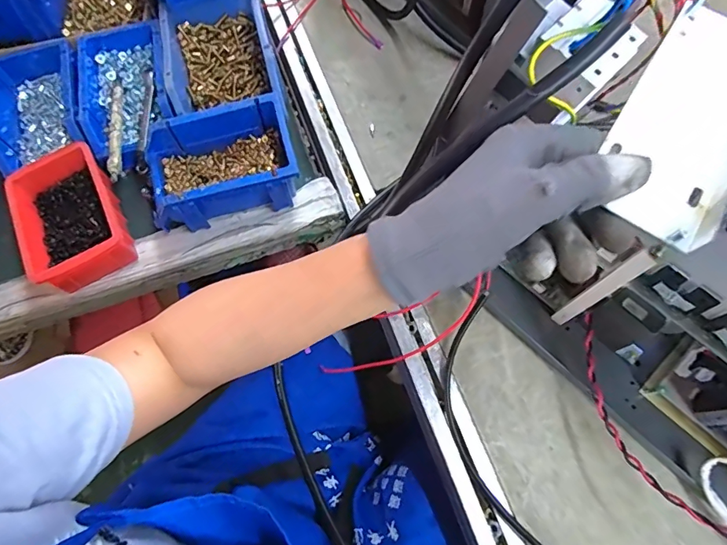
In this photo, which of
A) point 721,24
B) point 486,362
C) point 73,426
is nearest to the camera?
point 73,426

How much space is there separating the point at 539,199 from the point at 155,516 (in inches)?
10.71

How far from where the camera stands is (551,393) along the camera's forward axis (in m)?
0.459

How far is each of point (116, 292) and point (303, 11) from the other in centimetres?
48.0

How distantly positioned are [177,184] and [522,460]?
1.471 ft

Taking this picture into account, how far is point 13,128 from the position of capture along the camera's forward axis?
20.61 inches

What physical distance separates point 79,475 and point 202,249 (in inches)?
11.12

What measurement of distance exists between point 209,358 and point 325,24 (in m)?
0.539

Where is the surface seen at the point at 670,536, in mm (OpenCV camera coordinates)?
(259, 224, 409)

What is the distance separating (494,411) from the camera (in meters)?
0.449

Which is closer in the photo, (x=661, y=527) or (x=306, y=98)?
(x=661, y=527)

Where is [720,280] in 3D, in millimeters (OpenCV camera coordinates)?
(315, 7, 432)

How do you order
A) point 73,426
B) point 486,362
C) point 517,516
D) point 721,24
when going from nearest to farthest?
point 73,426 < point 721,24 < point 517,516 < point 486,362

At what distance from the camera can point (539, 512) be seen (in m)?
0.417

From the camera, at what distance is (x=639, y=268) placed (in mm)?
339

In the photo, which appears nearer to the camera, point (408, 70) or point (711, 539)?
point (711, 539)

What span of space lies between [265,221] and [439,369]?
0.244m

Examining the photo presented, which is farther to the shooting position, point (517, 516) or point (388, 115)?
point (388, 115)

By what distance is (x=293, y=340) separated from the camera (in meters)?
0.313

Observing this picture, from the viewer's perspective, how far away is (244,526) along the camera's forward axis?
0.288 meters

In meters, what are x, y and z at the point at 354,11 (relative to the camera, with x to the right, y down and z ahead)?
(-0.014, -0.372, 0.649)

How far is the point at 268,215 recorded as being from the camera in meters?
0.502

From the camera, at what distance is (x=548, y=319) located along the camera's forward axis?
490mm
